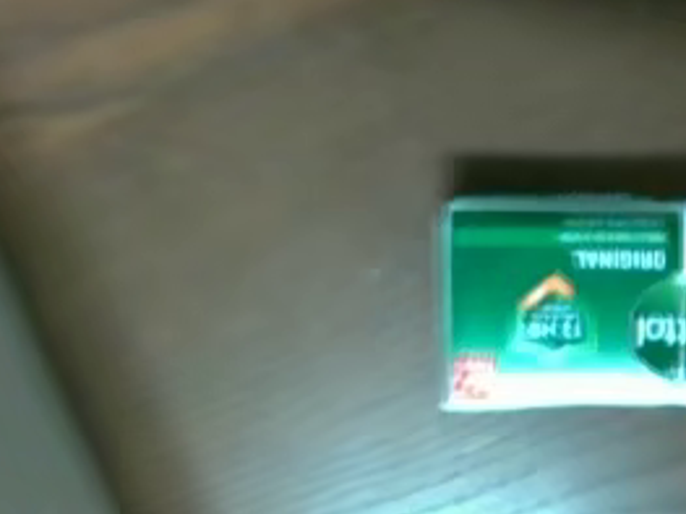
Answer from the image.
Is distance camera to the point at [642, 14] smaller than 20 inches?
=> yes
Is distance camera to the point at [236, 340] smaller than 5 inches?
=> no
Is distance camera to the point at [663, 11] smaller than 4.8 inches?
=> no
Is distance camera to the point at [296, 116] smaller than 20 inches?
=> yes
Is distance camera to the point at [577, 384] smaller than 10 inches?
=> yes
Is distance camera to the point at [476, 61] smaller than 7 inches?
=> no
